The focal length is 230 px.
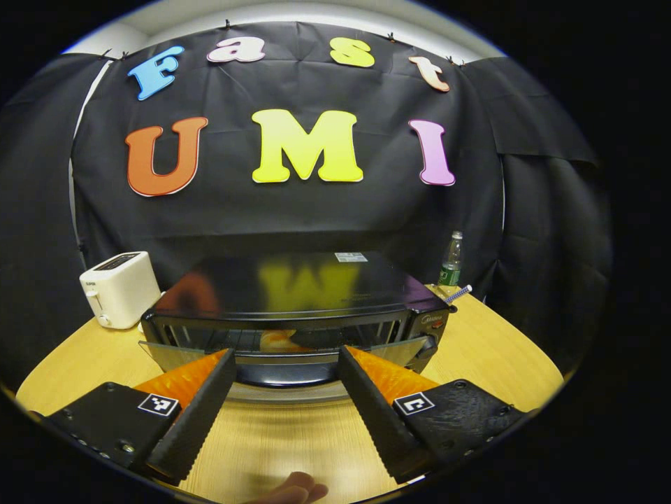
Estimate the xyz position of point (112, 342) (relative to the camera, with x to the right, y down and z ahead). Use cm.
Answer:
(-43.1, 21.2, 23.6)

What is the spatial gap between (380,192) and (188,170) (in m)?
0.569

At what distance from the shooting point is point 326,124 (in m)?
0.572

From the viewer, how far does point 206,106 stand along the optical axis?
1.476ft

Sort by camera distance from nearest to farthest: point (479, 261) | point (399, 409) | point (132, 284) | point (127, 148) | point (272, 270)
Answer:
point (399, 409)
point (272, 270)
point (132, 284)
point (127, 148)
point (479, 261)

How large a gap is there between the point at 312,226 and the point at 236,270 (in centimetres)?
36.6

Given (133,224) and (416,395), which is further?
(133,224)

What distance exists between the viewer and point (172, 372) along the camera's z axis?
0.080 metres

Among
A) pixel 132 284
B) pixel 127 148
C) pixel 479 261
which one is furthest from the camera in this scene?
pixel 479 261

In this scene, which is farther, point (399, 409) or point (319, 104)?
point (319, 104)

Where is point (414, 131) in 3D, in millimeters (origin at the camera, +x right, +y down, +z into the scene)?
(303, -469, 639)

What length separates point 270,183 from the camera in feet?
1.858

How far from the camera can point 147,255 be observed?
40.9 cm

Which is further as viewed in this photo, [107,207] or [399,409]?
[107,207]

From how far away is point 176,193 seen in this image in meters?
0.492

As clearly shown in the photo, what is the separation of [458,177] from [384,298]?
0.750 metres

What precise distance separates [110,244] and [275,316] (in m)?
0.731

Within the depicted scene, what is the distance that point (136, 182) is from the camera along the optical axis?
0.437 metres

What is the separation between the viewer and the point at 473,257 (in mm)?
778

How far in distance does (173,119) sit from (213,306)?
27.10 inches

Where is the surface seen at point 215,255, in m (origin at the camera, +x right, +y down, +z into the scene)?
(-0.334, 0.009, 0.560)

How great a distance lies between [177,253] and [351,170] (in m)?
0.587

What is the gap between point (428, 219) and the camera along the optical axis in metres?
0.705
